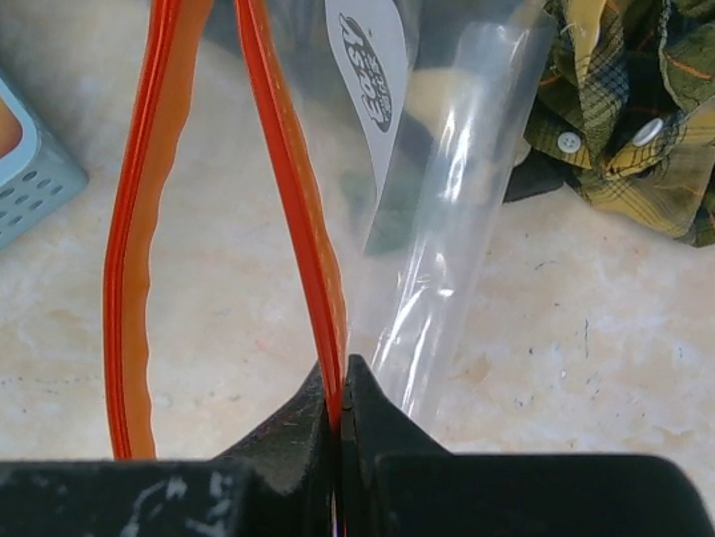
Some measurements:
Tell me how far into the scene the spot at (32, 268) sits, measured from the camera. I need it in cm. 32.2 cm
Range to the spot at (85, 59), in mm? 342 mm
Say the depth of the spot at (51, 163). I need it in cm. 27.0 cm
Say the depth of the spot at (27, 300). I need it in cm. 31.9 cm
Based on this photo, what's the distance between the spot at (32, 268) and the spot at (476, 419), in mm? 294 mm
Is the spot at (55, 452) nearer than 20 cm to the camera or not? no
